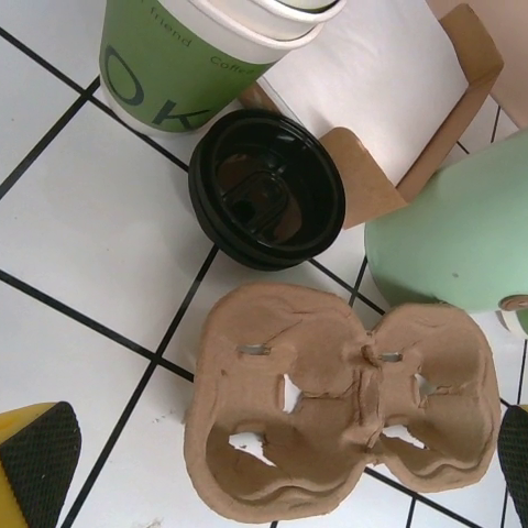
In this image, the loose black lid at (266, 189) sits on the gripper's left.
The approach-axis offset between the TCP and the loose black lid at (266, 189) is 6.8 inches.
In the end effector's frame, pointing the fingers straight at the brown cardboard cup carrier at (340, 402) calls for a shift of 1.2 inches right and 4.0 inches down.
